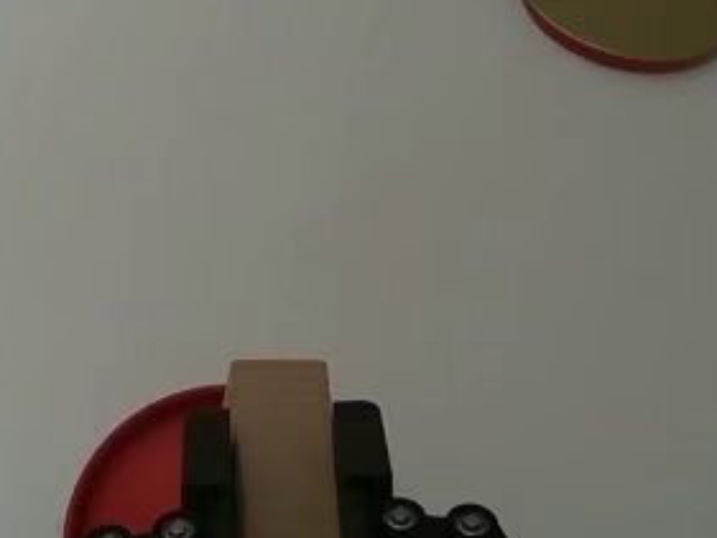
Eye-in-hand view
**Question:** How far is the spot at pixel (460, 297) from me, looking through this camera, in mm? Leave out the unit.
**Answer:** 253

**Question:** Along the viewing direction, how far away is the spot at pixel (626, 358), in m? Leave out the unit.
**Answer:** 0.249

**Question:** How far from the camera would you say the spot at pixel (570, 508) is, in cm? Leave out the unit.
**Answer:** 22.8

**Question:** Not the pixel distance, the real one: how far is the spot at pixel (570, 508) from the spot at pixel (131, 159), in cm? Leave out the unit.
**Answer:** 13.7

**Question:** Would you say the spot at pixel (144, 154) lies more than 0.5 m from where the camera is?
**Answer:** no

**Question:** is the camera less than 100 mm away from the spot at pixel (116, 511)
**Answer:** no

